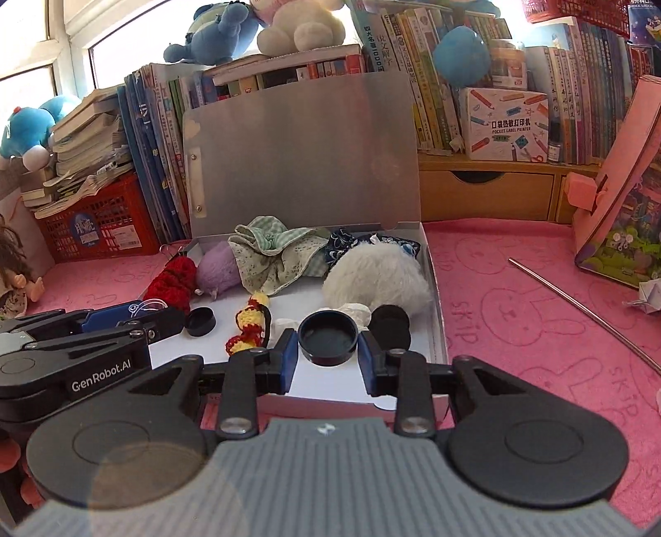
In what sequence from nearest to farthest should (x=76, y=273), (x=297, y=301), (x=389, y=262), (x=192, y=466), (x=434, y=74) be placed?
(x=192, y=466)
(x=389, y=262)
(x=297, y=301)
(x=434, y=74)
(x=76, y=273)

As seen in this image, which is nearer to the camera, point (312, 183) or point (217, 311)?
point (217, 311)

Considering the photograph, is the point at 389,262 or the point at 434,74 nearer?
the point at 389,262

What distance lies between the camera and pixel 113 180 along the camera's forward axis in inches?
14.60

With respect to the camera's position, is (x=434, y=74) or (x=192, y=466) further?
(x=434, y=74)

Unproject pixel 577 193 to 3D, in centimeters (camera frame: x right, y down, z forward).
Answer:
(29.2, -8.1, 26.4)

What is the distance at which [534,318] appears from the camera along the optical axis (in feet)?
0.769

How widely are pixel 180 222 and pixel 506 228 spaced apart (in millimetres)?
478

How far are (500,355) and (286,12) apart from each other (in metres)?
0.501

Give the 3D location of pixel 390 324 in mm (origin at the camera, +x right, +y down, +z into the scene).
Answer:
(48, 47, 228)

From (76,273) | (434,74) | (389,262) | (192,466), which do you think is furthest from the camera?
(76,273)

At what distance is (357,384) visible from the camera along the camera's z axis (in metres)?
0.213

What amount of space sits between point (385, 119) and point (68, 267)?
2.157 ft

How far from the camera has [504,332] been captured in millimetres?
229

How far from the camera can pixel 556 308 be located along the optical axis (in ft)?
0.775

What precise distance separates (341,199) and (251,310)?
17.6 centimetres

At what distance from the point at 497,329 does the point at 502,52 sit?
1.104 feet

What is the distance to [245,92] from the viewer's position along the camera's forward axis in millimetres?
362

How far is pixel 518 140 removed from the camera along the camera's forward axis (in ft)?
1.043

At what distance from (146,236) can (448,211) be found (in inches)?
18.11

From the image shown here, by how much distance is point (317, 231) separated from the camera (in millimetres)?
337

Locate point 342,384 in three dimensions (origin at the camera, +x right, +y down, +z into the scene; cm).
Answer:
(1.1, 9.0, 21.5)

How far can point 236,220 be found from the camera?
39.9cm
